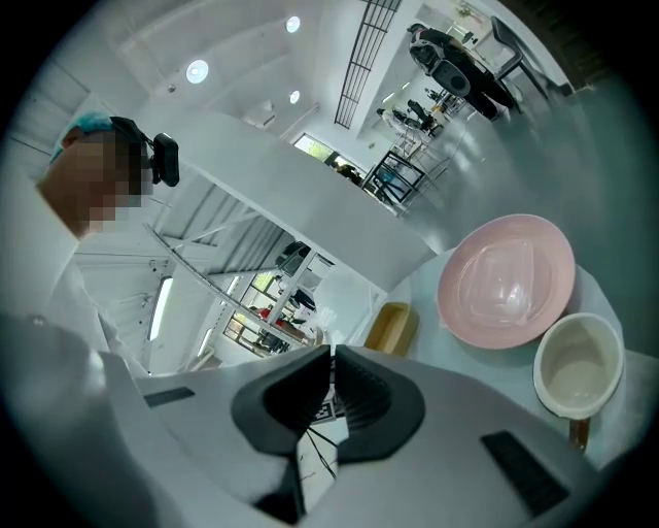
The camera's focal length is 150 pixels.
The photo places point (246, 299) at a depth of 4.19m.
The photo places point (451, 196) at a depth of 1.48m.
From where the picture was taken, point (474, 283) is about 0.24m away.
